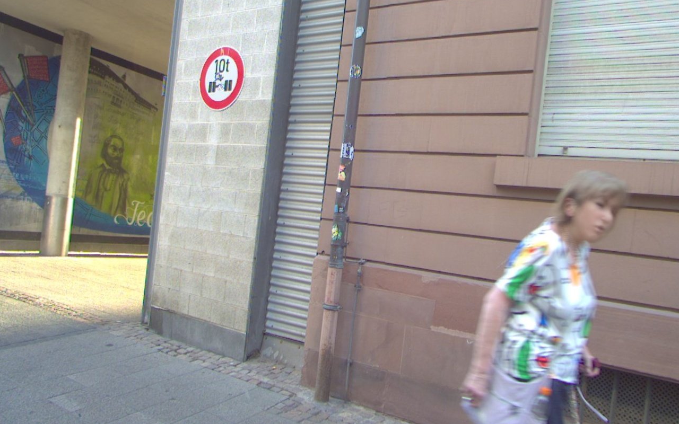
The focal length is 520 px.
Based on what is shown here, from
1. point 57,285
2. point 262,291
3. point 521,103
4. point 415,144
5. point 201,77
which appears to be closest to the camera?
point 521,103

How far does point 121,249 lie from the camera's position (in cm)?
1212

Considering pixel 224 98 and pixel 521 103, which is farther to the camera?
pixel 224 98

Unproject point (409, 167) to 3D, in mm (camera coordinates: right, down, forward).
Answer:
(510, -310, 3845)

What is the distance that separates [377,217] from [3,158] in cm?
888

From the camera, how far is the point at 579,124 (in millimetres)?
3495

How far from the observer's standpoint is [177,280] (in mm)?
5099

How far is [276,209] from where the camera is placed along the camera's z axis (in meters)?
4.75

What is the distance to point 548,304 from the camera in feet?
6.53

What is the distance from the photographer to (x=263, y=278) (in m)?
4.68

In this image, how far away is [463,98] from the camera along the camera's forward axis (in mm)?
3678

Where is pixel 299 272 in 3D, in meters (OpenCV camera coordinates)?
(-0.35, 0.51, 4.57)

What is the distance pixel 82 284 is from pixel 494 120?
6.61 metres

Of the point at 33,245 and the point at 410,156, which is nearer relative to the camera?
the point at 410,156

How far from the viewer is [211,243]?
489 cm

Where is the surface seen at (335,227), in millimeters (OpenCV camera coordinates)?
(-30, 115, 4088)

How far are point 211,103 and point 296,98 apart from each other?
84cm

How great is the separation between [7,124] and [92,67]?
215 centimetres

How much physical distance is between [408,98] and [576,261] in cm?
211

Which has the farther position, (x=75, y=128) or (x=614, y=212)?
(x=75, y=128)

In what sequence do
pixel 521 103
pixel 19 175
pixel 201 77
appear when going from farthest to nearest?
pixel 19 175 > pixel 201 77 > pixel 521 103

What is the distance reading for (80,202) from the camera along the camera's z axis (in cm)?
1117

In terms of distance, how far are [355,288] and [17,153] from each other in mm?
8868
